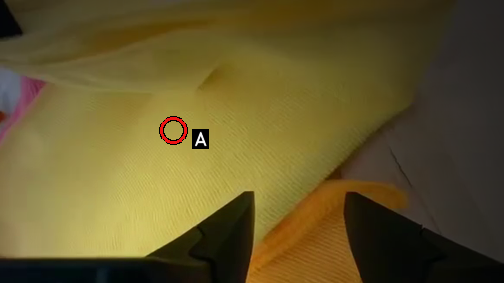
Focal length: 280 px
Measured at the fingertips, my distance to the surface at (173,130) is 12cm.
